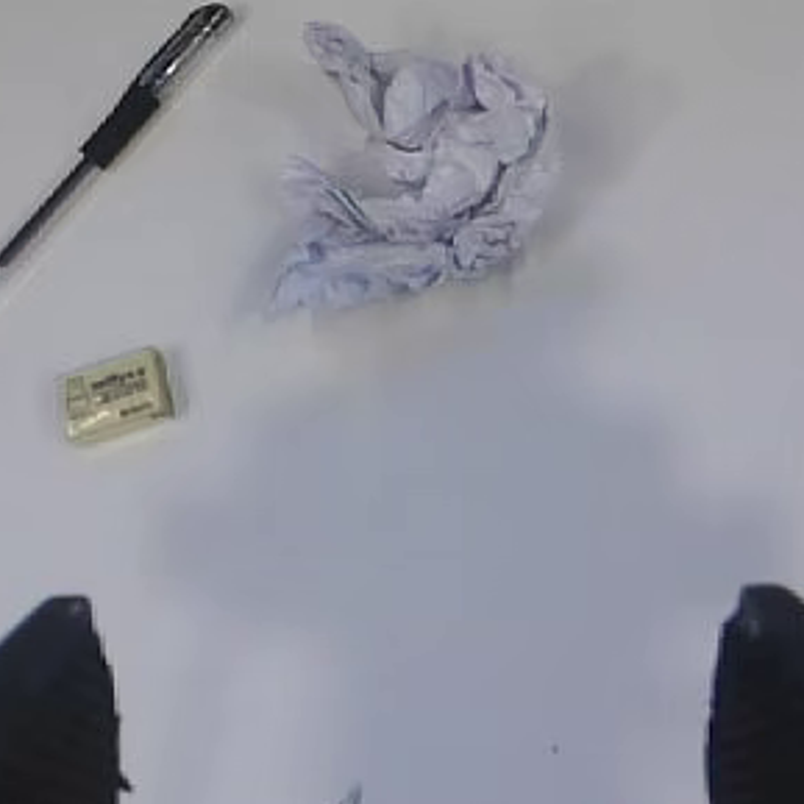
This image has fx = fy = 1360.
Question: Need to know how long the eraser at (121, 396) is before moving on. Tell me briefly.
Answer: About 3.3cm, I think.

Question: Is the breadth of the eraser at (121, 396) smaller than 1cm? Answer yes or no.
Answer: No.

Question: At what distance from the camera does the paper at (443, 196) appear? Tell me briefly.
Answer: Somewhere near 39.6cm.

